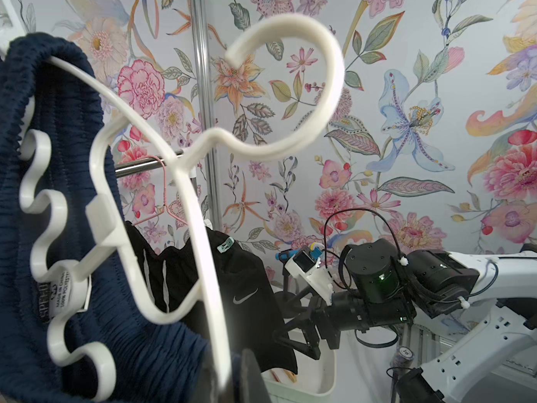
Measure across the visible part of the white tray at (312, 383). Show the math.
Real span ≈ 16.8 cm
Opposite edges: (279, 397), (335, 361)
Span in pixels = √((335 − 279)² + (397 − 361)²) = 67 px
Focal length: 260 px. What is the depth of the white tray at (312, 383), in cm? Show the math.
Distance from the camera = focal length × real span ÷ span in pixels = 260 × 16.8 ÷ 67 = 65.2 cm
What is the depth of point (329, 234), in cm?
87.1
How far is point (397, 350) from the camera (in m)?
0.697
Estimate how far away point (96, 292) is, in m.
0.149
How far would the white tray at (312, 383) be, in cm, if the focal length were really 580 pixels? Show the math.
Distance from the camera = focal length × real span ÷ span in pixels = 580 × 16.8 ÷ 67 = 145.4 cm
